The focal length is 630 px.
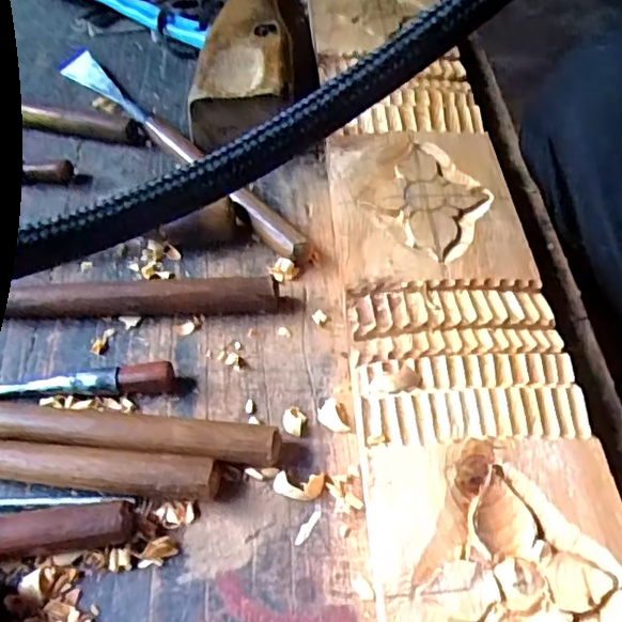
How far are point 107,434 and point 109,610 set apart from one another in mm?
72

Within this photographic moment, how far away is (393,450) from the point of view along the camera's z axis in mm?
258

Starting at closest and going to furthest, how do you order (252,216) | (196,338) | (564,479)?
1. (564,479)
2. (196,338)
3. (252,216)

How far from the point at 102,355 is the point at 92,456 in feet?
0.215

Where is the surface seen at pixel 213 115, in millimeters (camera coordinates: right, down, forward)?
(-61, -122, 391)

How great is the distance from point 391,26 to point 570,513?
361 millimetres

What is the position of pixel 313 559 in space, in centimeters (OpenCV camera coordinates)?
(0.1, 10.4, 26.2)

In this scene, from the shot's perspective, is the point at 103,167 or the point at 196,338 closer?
the point at 196,338

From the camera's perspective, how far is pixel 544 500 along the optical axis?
247 mm

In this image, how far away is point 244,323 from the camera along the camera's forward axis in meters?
0.331

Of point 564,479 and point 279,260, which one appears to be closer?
point 564,479

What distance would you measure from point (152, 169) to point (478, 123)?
210mm

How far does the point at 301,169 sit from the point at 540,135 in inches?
5.80

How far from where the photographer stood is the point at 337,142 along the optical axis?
37.8 centimetres

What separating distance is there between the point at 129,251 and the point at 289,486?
0.173m

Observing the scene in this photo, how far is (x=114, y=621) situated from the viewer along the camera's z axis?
24.9cm

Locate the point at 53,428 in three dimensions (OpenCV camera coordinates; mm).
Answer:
(-116, 53, 284)

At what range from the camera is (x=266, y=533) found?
0.268 m

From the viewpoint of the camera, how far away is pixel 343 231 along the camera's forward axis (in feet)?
1.099

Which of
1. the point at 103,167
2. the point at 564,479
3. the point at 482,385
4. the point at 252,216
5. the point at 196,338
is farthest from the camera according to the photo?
the point at 103,167

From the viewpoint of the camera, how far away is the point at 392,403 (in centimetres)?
27.3

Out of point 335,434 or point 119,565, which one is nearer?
point 119,565

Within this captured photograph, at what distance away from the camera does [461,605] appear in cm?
22.3
